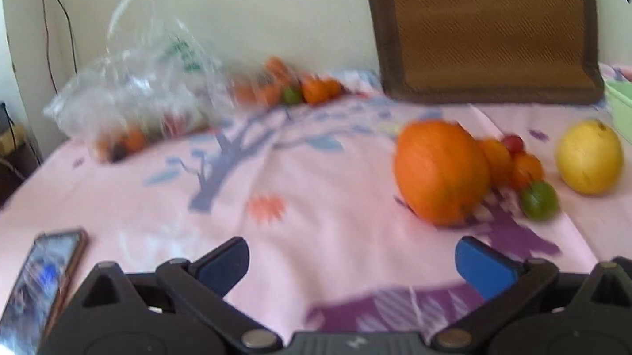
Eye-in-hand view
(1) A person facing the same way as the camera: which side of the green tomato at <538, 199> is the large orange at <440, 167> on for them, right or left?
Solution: Left.
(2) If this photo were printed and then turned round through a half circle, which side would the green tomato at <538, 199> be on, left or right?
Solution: Left.
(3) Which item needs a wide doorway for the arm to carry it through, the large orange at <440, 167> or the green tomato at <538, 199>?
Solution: The large orange.
